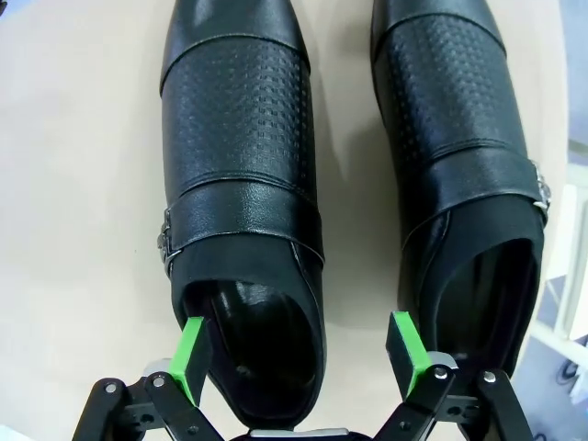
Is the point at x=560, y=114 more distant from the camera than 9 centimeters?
yes
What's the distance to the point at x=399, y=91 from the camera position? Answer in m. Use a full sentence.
From the viewpoint of this photo, the point at x=399, y=91 is 0.151 meters away.
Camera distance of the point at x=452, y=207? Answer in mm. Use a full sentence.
From where the picture was taken, the point at x=452, y=207 is about 124 millimeters away.
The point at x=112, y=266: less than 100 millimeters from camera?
no
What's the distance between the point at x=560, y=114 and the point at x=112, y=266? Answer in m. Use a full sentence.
A straight line from the point at x=560, y=114 to the point at x=112, y=266 would be 0.362 meters long.
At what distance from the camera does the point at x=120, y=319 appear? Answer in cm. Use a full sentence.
The point at x=120, y=319 lies at roughly 24.8 centimeters from the camera.
